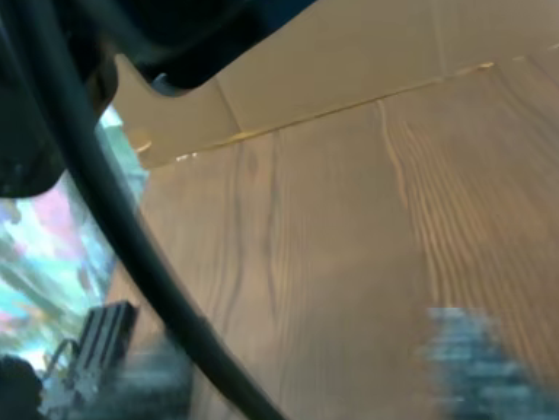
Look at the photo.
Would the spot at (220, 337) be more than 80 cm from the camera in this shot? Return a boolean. False
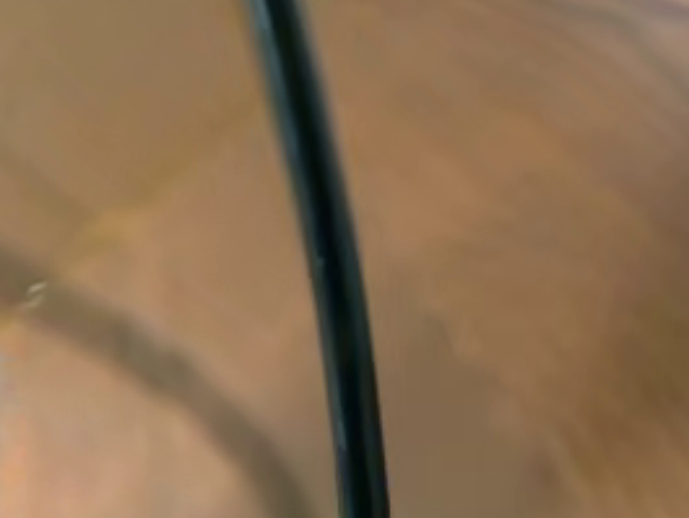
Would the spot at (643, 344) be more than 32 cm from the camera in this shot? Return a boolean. True
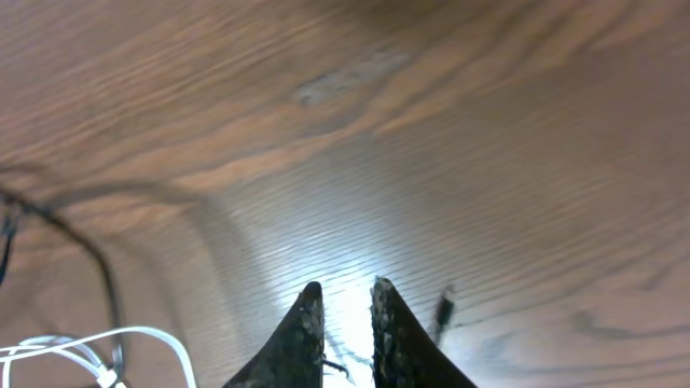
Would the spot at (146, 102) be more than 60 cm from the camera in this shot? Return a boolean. False
